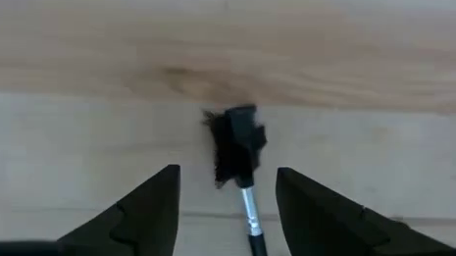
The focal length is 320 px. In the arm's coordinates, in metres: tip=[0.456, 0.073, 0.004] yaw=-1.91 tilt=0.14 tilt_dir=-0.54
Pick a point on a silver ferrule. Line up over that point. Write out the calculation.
Silver ferrule: pixel (248, 191)
Going straight down, the gripper lands at: (226, 165)
Error right in the image ≈ 0.008 m
Error up in the image ≈ -0.011 m
Image right, in the arm's axes = (cos(yaw), sin(yaw)) = (cos(-1.91), sin(-1.91)) = (-0.333, -0.943)
Image up, in the arm's axes = (-sin(yaw), cos(yaw)) = (0.943, -0.333)
Move = error right * image right + error up * image up = 0.008 * (-0.333, -0.943) + (-0.011) * (0.943, -0.333) = (-0.013, -0.004) m
Target = tip + move = (0.456, 0.073) + (-0.013, -0.004) = (0.443, 0.069) m
Distance to move = sqrt((-0.013)^2 + (-0.004)^2) = 0.014 m
Lined up before moving (within 0.02 m)? 0.014 < 0.02, so yes
